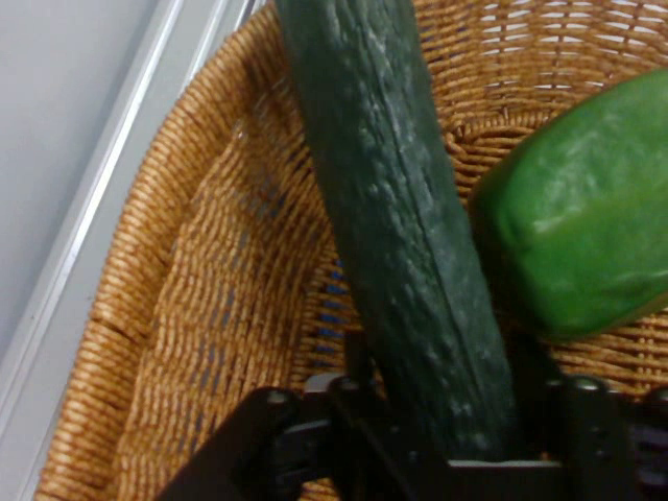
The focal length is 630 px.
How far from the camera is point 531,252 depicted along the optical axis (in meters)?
0.17

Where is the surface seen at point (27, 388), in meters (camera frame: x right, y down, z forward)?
(-0.148, 0.067, 0.308)

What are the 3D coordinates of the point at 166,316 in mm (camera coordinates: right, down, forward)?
(-52, 21, 195)

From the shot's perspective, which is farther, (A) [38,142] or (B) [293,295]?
(A) [38,142]

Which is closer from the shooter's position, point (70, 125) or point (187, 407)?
point (187, 407)

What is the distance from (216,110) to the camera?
0.664ft

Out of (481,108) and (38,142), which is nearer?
(481,108)

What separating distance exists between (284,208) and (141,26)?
21.0 cm

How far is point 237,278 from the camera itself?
0.22m

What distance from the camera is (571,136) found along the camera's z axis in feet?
0.58

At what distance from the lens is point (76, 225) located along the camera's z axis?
336mm

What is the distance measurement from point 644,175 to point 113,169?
268 millimetres

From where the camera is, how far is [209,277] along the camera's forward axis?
210mm

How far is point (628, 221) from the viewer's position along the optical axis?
0.552 feet

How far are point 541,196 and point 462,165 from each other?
0.07 meters

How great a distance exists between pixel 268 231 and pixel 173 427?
7.4 centimetres

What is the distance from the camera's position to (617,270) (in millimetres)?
170

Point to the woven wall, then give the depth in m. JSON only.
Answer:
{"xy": [198, 313], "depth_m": 0.207}
